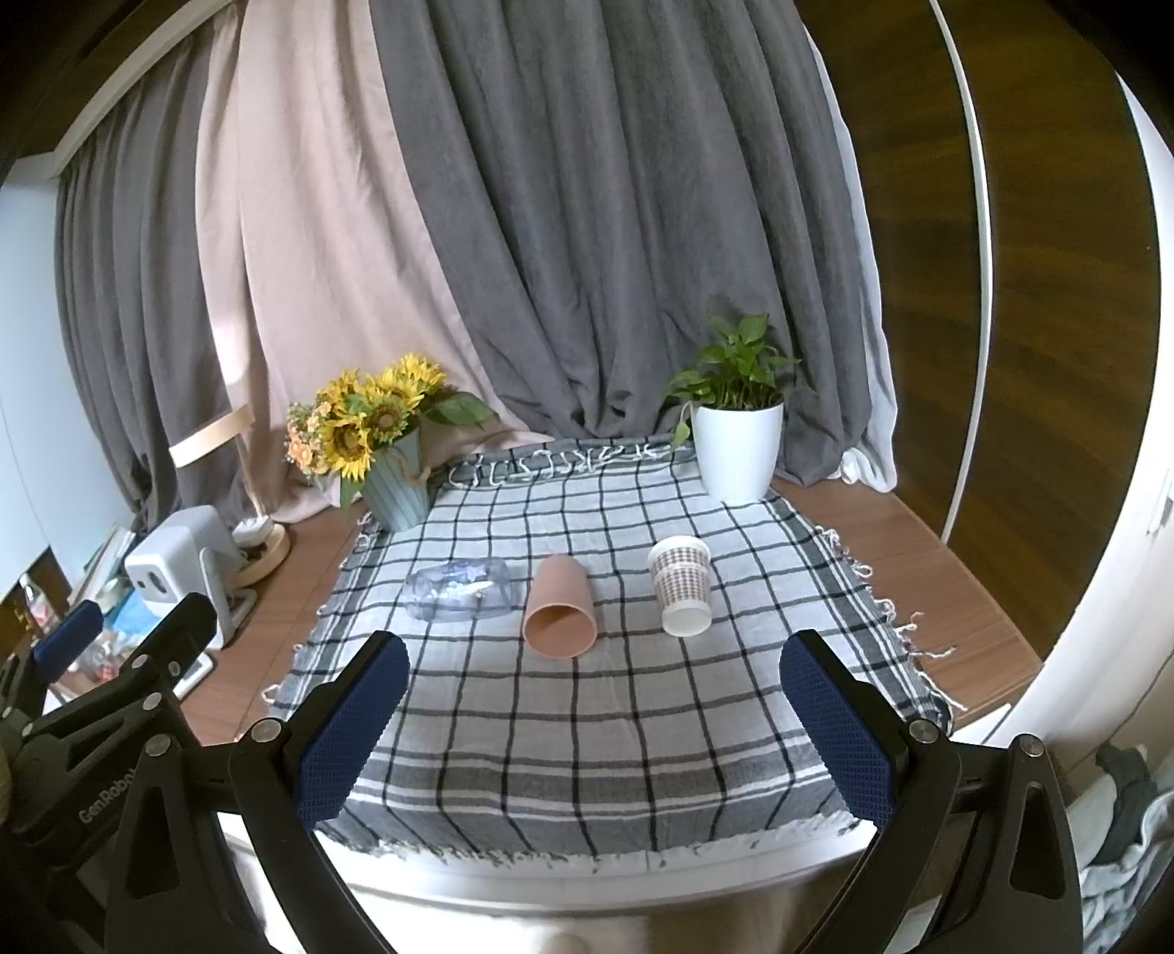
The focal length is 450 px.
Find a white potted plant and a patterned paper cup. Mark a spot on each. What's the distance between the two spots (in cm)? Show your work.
White potted plant: at (731, 395), depth ≈ 62.6 cm
Patterned paper cup: at (679, 561), depth ≈ 47.3 cm
Gap in the image plane ≈ 24.5 cm
Depth gap = 62.6 − 47.3 = 15.3 cm
Distance = √(gap in the image plane² + depth gap²) = √(24.5² + 15.3²) = 28.9 cm
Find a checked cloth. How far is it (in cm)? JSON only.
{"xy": [654, 740], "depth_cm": 35.7}
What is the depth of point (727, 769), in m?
0.319
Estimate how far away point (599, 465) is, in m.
0.809
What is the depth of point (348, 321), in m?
0.666
